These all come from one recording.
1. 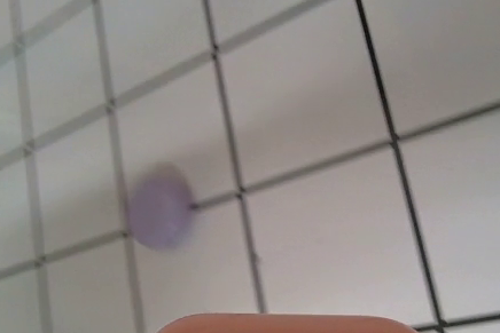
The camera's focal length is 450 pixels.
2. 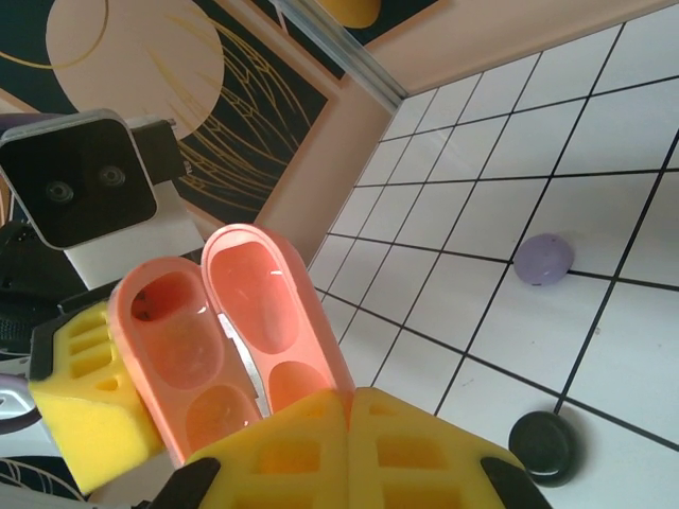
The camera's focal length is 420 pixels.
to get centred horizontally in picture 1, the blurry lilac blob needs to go right.
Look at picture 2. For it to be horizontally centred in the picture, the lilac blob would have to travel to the left.
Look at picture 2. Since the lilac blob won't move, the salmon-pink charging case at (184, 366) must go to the right in the image to meet it.
